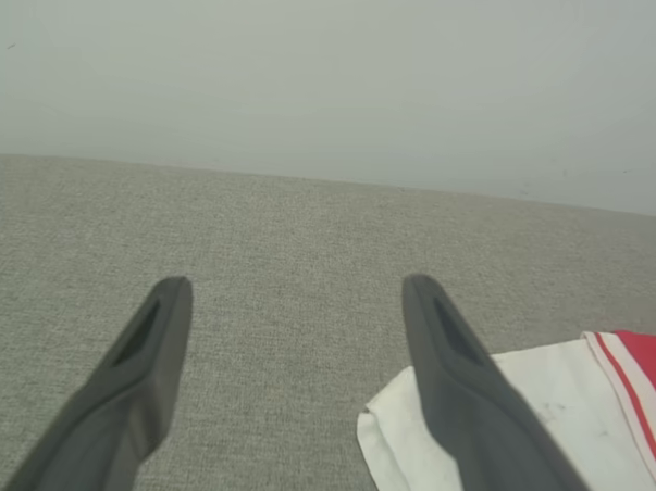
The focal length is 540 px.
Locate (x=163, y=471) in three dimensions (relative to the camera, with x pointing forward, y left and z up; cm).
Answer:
(19.8, 6.2, -8.6)

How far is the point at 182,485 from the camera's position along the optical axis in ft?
0.638

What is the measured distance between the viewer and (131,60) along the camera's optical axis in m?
0.548

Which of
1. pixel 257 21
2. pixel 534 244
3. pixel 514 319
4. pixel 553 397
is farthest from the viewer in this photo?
pixel 257 21

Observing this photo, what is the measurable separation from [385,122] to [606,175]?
0.885 feet

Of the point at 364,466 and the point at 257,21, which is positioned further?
the point at 257,21

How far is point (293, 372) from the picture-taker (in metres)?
0.246

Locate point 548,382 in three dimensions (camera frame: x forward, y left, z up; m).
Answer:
(0.247, -0.101, -0.064)

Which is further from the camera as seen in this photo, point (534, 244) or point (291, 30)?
point (291, 30)

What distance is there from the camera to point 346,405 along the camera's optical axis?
0.767ft

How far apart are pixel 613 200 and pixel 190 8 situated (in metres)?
0.523

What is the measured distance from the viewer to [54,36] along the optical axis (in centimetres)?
53.4

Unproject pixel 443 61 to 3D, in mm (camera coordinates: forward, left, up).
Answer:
(557, -118, 191)

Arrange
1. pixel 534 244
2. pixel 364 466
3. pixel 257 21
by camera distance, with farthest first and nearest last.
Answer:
pixel 257 21
pixel 534 244
pixel 364 466

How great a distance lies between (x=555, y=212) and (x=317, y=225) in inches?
8.11

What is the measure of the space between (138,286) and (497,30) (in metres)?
0.444

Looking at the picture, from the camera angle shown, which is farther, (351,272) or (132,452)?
(351,272)

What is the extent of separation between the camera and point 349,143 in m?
0.600

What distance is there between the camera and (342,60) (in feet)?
1.814

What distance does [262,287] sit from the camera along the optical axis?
0.296 meters

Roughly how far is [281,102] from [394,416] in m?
0.430

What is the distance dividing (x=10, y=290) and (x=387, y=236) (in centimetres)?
22.8

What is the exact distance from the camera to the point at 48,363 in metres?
0.234
